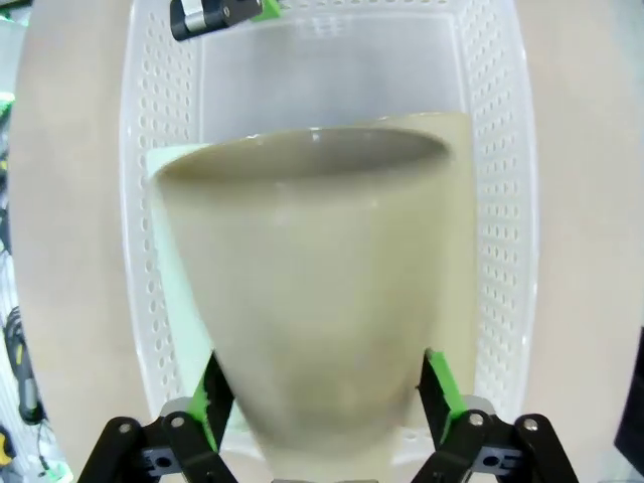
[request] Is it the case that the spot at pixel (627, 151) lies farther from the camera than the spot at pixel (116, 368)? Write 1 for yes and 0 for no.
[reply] 0
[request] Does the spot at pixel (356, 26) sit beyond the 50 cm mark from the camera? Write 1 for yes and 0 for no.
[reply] 0
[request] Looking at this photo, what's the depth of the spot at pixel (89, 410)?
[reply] approximately 29.2 cm
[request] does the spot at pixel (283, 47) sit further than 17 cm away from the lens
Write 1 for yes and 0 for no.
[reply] 1
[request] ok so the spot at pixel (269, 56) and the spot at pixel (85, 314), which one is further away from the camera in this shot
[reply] the spot at pixel (85, 314)
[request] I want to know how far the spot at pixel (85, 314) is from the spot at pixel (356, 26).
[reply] approximately 32.7 cm
